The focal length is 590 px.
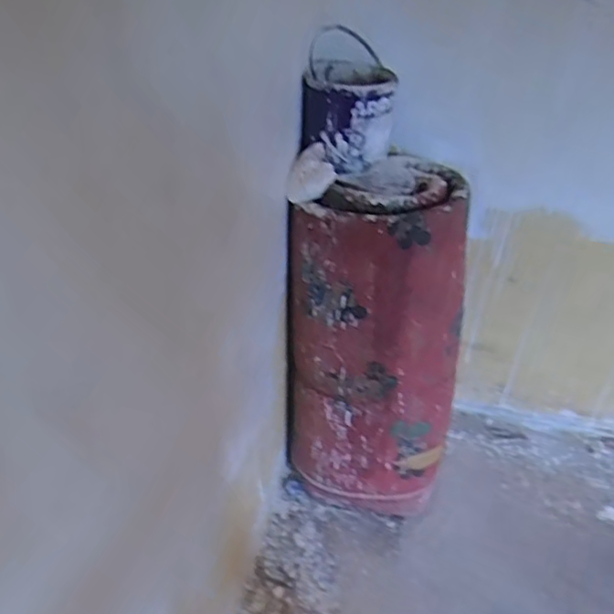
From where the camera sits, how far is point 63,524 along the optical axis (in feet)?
7.06

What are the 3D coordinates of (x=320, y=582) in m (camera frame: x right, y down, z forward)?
(0.031, 0.652, 1.402)

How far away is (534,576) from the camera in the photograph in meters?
1.45

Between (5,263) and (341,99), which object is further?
(5,263)

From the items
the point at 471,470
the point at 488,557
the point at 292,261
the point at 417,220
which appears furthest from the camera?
the point at 471,470

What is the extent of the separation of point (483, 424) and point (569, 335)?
16.12 inches

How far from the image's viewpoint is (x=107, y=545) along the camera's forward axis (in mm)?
2120

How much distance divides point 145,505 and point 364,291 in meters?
1.43

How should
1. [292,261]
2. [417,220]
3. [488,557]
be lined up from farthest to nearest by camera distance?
[488,557] > [292,261] > [417,220]

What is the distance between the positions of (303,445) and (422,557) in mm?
410

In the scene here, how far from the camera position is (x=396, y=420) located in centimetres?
134.4

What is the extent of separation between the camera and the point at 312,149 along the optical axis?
118.3 centimetres

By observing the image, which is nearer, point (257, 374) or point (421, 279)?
point (421, 279)

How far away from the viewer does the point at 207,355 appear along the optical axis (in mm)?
2010

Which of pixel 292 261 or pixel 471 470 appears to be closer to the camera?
pixel 292 261

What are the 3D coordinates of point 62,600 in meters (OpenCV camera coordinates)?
(-0.868, 1.044, 2.106)

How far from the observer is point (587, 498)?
158.5 cm

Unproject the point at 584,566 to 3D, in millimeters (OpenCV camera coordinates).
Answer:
(680, 636, 1454)

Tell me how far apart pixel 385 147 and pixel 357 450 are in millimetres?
694

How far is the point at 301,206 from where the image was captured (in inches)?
45.68

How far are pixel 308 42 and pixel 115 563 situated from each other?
73.07 inches

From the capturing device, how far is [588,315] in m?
1.46

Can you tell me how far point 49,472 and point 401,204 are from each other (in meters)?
1.72
